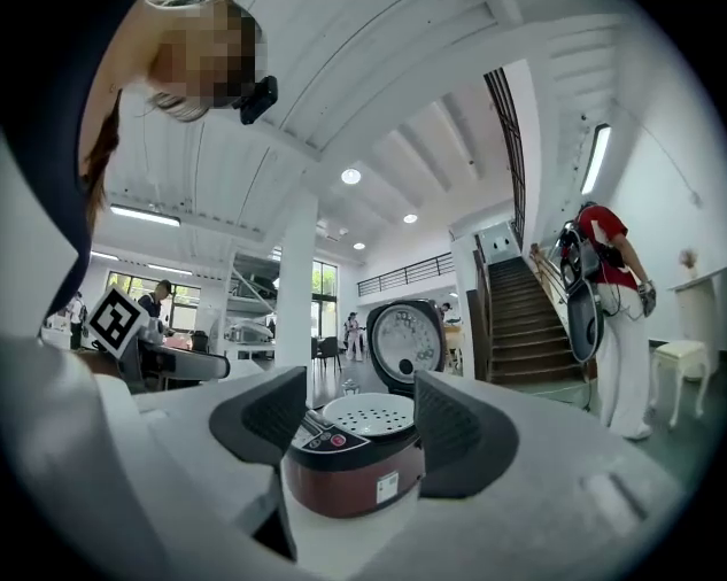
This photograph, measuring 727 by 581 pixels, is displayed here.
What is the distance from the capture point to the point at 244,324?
5.140 feet

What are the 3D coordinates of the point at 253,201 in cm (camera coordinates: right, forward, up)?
(-155.5, 203.1, 124.9)

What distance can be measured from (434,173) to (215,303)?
8082 millimetres

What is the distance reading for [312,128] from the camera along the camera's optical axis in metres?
1.198

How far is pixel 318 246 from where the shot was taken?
686.6 cm

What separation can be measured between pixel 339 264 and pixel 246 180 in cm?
610.4

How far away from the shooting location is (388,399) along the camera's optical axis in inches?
18.11

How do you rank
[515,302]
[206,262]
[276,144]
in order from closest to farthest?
[276,144] < [515,302] < [206,262]

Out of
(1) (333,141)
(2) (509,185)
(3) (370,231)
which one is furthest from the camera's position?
(3) (370,231)

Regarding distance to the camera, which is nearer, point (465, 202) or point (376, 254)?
point (465, 202)

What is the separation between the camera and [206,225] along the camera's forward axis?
2.088 meters

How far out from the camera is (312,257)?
159.8 centimetres

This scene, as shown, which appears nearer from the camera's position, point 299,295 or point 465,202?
point 299,295

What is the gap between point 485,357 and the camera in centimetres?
188.9

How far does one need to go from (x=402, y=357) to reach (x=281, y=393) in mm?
484

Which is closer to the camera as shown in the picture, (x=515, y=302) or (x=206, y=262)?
(x=515, y=302)

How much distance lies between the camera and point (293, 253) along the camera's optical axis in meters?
1.508

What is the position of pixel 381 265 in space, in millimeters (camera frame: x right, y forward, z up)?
(807, 7534, 1085)

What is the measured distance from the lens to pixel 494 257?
4932mm

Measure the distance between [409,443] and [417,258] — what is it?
6763 millimetres

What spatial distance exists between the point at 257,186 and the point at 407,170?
14.158 ft

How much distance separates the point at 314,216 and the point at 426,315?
5.462 feet

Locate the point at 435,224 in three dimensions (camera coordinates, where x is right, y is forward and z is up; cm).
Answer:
(275.2, 605.9, 249.3)
